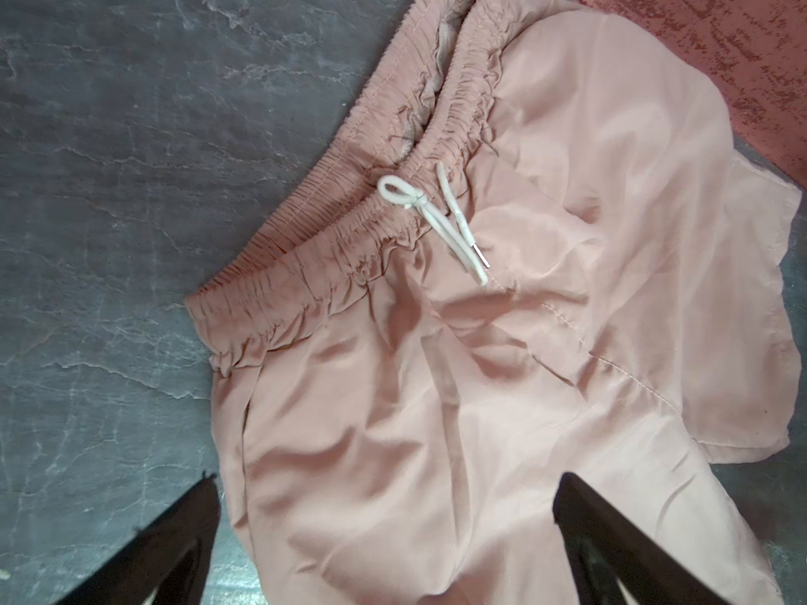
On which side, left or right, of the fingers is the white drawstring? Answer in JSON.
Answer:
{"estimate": "right"}
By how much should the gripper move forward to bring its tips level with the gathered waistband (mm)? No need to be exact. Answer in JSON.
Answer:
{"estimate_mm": 112}
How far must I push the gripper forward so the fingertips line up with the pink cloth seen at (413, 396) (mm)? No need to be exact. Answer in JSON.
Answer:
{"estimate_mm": 90}
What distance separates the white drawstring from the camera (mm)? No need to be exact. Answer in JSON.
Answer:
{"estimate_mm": 212}
